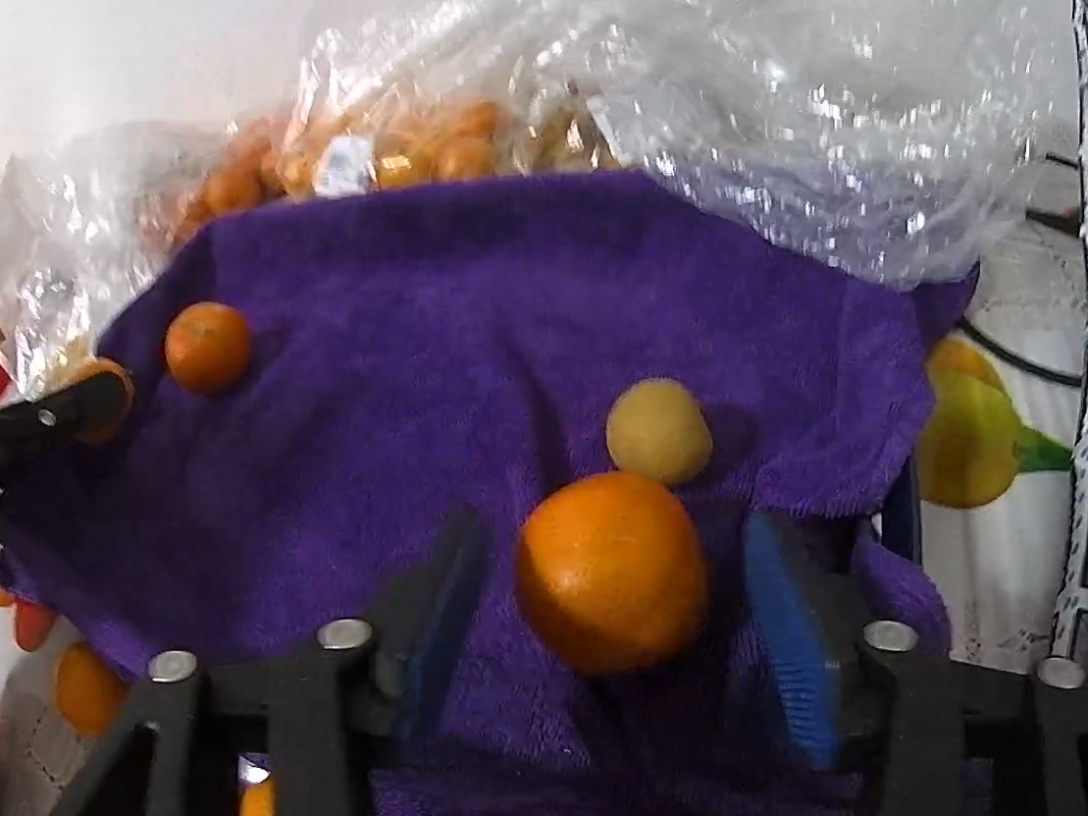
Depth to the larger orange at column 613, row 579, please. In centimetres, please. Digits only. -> 9.7
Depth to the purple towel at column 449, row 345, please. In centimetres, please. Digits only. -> 21.3
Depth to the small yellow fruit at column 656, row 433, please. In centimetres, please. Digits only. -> 14.6
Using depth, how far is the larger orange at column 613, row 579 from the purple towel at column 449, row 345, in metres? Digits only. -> 0.138
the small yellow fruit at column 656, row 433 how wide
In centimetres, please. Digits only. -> 2.5
